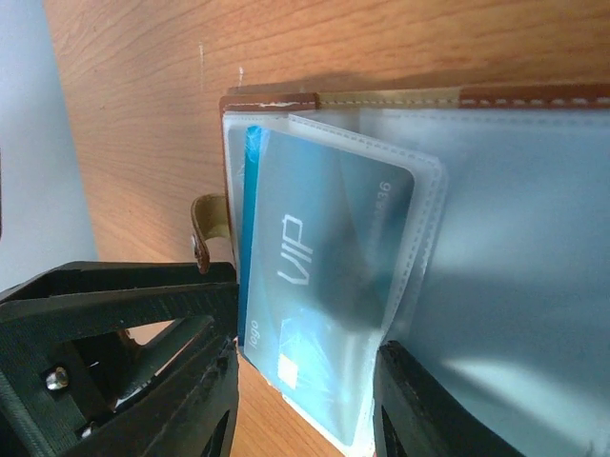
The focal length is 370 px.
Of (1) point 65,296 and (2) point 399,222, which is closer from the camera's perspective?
(2) point 399,222

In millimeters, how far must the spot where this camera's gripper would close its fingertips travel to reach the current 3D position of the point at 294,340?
21

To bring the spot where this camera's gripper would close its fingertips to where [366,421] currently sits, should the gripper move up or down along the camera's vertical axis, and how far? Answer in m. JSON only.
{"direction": "down", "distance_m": 0.024}

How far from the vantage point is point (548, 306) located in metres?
0.072

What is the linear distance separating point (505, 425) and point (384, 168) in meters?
0.065

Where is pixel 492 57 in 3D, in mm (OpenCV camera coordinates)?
(36, -33, 72)

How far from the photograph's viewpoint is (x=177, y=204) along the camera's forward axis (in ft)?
0.715

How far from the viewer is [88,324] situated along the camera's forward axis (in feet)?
0.372

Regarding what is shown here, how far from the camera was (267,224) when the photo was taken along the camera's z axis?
0.371ft

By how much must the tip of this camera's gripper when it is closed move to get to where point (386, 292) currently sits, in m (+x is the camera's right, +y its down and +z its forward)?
(0.019, -0.016, -0.003)

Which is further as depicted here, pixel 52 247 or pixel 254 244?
pixel 52 247

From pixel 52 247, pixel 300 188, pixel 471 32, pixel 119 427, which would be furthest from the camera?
pixel 52 247

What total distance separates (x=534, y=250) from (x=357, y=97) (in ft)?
0.184

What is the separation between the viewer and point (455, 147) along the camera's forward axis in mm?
79

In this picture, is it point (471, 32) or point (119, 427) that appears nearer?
point (119, 427)

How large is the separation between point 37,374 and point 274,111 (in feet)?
0.339

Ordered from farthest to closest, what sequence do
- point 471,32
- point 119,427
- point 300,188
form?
point 300,188
point 471,32
point 119,427

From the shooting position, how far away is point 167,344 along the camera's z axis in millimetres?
170

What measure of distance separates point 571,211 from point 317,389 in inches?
3.26

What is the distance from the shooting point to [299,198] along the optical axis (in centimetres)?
10.2

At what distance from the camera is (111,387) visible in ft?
0.536

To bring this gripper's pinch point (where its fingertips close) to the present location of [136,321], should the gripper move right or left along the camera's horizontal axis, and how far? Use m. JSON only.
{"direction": "left", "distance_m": 0.056}

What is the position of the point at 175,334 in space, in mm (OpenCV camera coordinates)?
(-59, 50, 170)

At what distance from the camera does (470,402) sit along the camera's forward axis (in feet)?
0.287

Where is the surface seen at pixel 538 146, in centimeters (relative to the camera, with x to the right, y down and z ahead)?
(4.3, -1.5, 6.8)

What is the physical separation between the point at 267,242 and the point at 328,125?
4.0 centimetres

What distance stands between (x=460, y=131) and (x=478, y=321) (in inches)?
1.62
